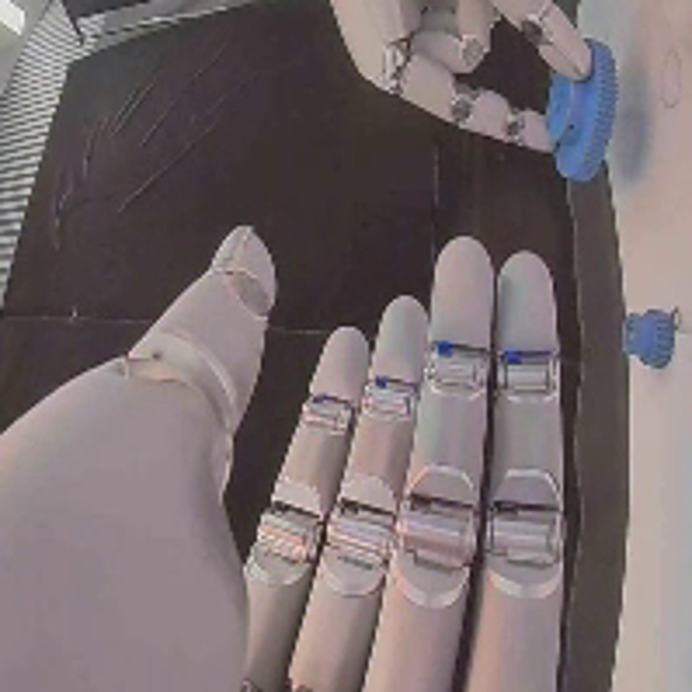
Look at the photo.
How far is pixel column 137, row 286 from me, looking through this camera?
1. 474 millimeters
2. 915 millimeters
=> 2
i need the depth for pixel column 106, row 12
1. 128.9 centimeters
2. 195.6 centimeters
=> 1
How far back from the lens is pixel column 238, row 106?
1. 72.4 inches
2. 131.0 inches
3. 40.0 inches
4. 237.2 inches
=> 3
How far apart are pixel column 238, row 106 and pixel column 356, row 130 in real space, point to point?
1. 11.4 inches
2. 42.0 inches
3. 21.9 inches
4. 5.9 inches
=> 1
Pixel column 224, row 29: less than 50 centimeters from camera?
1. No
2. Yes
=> 1
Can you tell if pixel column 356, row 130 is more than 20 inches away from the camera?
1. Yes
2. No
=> 1
